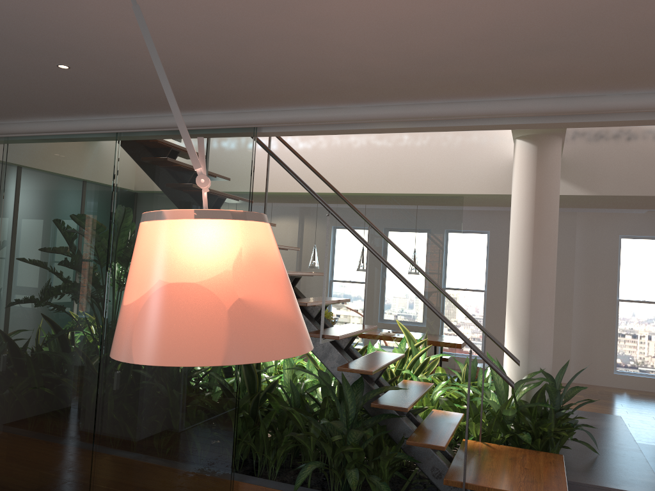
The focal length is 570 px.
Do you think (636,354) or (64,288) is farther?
(636,354)

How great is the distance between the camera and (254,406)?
3.41 m

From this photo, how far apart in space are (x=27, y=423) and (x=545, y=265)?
352cm

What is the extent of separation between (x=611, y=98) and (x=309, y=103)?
1.34 meters

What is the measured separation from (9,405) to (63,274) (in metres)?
0.91

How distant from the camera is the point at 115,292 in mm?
3314

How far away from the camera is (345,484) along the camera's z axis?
2992 mm

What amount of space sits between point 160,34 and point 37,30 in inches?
18.0

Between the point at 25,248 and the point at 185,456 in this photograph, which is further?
the point at 25,248

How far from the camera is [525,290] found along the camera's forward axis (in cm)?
394

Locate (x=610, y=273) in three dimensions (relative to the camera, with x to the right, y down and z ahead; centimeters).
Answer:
(437, 44, 876)

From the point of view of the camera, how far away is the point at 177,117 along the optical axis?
102 centimetres

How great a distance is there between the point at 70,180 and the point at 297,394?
6.34ft

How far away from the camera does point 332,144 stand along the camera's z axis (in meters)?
5.40

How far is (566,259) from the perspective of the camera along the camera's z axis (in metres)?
8.88

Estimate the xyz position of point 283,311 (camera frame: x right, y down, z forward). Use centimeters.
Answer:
(-7, 11, 93)

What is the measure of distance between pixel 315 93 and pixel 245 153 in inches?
25.2

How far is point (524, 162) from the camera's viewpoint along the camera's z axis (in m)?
4.01

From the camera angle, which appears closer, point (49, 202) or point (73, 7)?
point (73, 7)

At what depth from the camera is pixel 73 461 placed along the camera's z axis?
3.35 metres

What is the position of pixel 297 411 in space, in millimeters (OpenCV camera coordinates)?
(-172, 960, 3280)

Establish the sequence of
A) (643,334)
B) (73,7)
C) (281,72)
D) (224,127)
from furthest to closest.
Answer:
(643,334) > (224,127) > (281,72) > (73,7)

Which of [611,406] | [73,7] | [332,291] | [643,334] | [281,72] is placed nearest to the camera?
[73,7]
